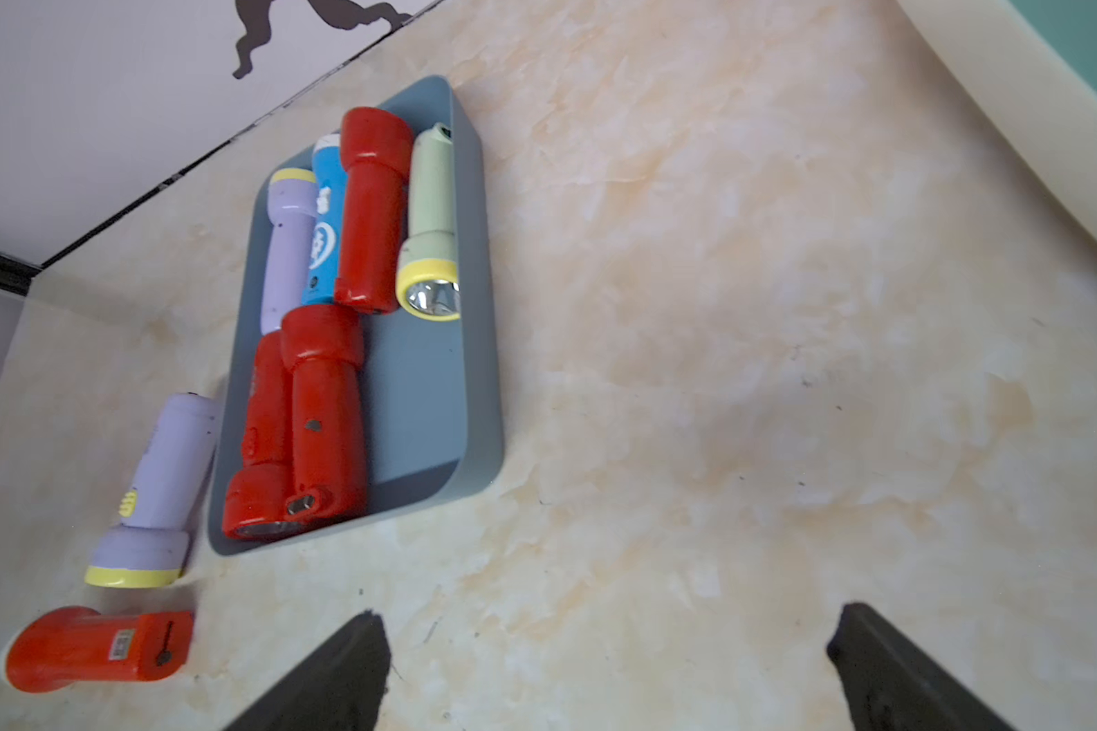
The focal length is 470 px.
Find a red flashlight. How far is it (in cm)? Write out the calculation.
Pixel: (377, 135)
Edge pixels: (361, 312), (379, 109)
Size in the image = √((379 - 361)² + (312 - 109)²) = 204 px
Physical size ≈ 12.7 cm
Distance from the camera = focal length × physical size / size in the image = 470 × 12.7 / 204 = 29.3 cm
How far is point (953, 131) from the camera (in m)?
0.22
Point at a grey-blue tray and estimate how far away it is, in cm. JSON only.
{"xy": [432, 366], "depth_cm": 29.7}
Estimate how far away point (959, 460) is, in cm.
18.2
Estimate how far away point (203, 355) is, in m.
0.41
